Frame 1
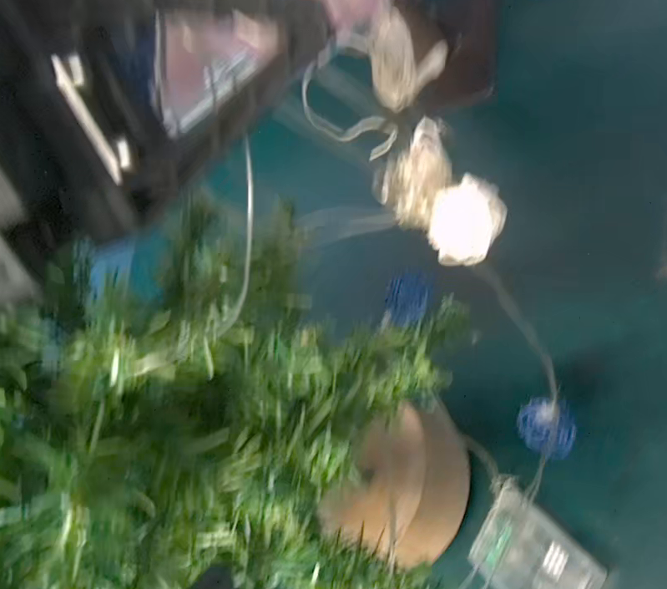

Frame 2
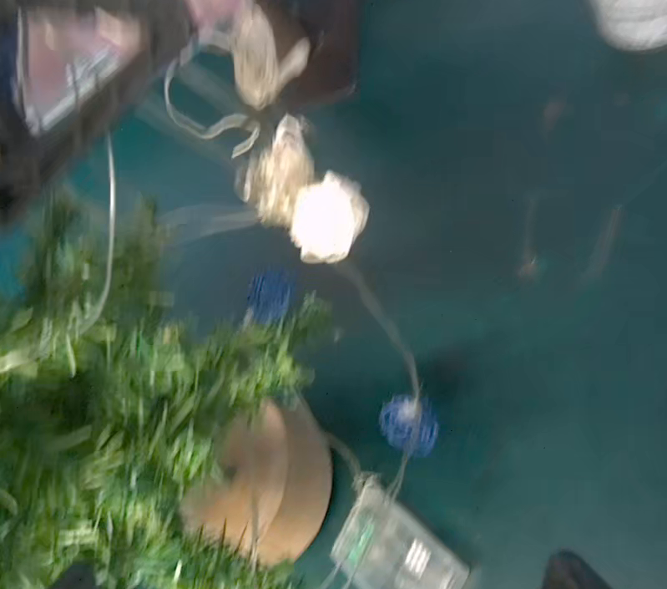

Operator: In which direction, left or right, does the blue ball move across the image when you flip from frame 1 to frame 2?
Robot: Left
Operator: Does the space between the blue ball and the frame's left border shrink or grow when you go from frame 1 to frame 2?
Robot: Shrink
